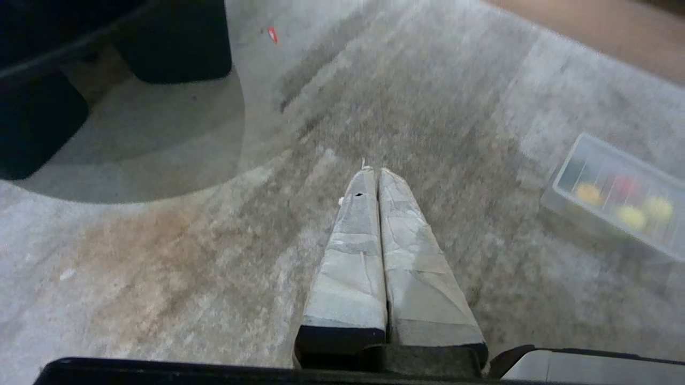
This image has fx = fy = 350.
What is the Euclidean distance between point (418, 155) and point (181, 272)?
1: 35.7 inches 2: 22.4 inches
2
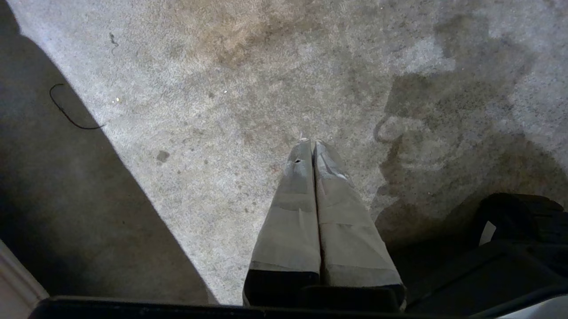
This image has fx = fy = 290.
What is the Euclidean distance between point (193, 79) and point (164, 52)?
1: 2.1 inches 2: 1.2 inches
1
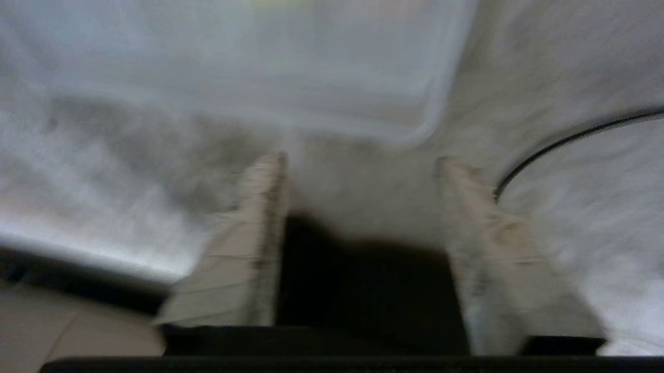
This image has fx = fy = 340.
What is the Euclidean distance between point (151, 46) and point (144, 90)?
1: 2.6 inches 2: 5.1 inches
1
